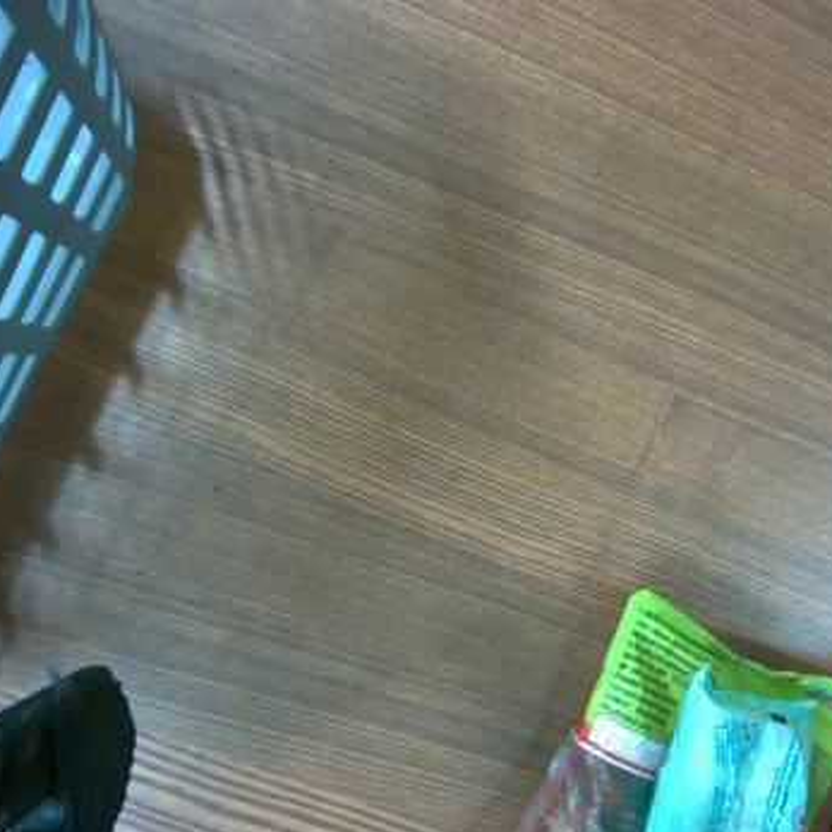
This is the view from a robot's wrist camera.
If this photo were flipped vertically, would the green packet @ (660, 646) appear on the left or right side of the gripper?
right
Of two statements, 'the green packet @ (660, 646) is left of the centre' and 'the green packet @ (660, 646) is right of the centre', which is true, the first or the second?
the second
